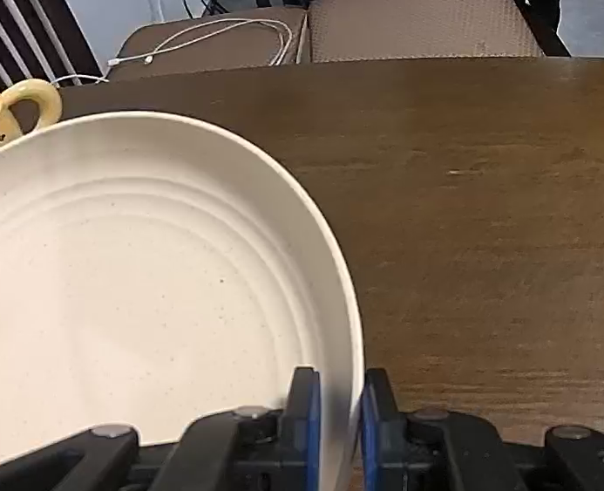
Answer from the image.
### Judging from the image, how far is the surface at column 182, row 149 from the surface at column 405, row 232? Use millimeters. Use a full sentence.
The estimated distance from the surface at column 405, row 232 to the surface at column 182, row 149 is 278mm.

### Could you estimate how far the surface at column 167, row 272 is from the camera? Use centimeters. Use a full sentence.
The estimated depth of the surface at column 167, row 272 from the camera is 19.6cm.

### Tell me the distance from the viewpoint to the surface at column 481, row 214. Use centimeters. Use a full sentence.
In camera coordinates, the surface at column 481, row 214 has a depth of 45.1cm.

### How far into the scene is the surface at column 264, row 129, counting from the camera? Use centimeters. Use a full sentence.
The camera sees the surface at column 264, row 129 at a depth of 54.9cm.

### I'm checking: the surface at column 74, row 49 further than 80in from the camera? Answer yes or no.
no

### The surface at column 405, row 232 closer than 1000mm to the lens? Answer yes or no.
yes

